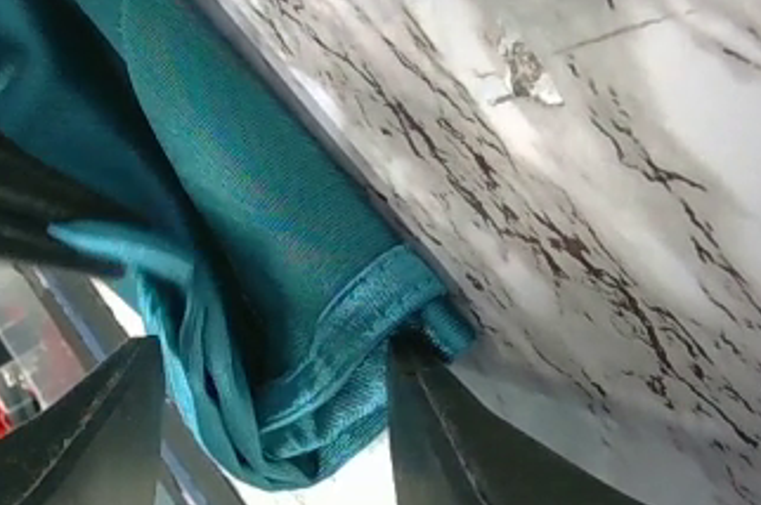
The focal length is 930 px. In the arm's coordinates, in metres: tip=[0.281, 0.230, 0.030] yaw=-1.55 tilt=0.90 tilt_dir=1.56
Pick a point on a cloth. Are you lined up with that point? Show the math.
Cloth: pixel (272, 284)
Where the gripper would land if lowered vertically: (294, 346)
Offset right in the picture ≈ -0.008 m
Offset up in the picture ≈ 0.007 m
Picture right, in the arm's axes = (cos(yaw), sin(yaw)) = (cos(-1.55), sin(-1.55)) = (0.021, -1.000)
Picture up, in the arm's axes = (-sin(yaw), cos(yaw)) = (1.000, 0.021)
Move = offset right × picture right + offset up × picture up = -0.008 × (0.021, -1.000) + 0.007 × (1.000, 0.021) = (0.007, 0.008) m
Target = tip + move = (0.281, 0.230) + (0.007, 0.008) = (0.288, 0.238) m
Length of the move = √(0.007² + 0.008²) = 0.011 m
Lined up (within 0.02 m)? 0.011 < 0.02, so yes
